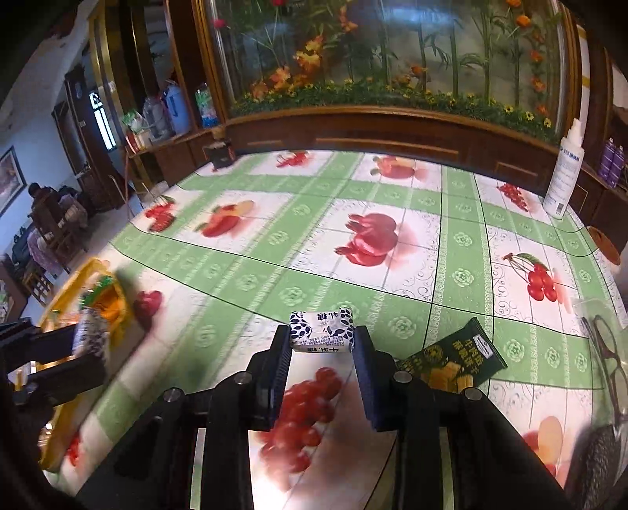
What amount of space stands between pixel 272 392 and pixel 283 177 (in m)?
0.375

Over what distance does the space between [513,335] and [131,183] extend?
106.08 inches

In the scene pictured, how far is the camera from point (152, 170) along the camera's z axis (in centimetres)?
156.6

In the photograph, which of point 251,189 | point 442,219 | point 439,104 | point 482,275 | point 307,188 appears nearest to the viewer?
point 482,275

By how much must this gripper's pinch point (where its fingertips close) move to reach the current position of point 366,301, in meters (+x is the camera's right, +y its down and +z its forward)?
(0.038, -0.010, 0.071)

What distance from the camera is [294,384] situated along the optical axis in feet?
0.517

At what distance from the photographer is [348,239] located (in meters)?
0.256

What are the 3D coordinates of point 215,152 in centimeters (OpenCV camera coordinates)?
(-23.1, -26.0, 45.3)

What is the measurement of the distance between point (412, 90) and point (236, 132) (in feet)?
3.108

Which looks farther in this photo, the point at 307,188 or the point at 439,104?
the point at 439,104

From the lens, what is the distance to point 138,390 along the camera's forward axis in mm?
156

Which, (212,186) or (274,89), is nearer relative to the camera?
(212,186)

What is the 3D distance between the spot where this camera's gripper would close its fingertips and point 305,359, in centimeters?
5.2

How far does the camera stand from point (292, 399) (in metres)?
0.150

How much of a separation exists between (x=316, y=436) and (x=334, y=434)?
0.46 inches

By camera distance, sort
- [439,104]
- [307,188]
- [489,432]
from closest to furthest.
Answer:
[489,432], [307,188], [439,104]

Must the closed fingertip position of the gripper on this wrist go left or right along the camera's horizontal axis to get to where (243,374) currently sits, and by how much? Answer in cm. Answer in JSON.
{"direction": "left", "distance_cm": 2.8}

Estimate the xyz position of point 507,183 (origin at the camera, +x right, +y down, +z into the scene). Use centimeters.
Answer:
(33.5, -15.5, 31.5)

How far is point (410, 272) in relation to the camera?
0.216m

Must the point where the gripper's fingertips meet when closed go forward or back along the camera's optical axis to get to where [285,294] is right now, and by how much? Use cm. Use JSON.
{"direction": "forward", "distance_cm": 8.6}

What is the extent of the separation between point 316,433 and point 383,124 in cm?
109.0

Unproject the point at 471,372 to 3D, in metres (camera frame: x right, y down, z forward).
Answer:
(0.107, 0.072, 0.135)

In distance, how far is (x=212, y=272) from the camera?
24.9 centimetres

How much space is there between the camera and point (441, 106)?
75.5cm

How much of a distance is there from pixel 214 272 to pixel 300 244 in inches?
3.95

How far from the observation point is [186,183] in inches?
17.95

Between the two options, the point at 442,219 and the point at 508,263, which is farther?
the point at 442,219
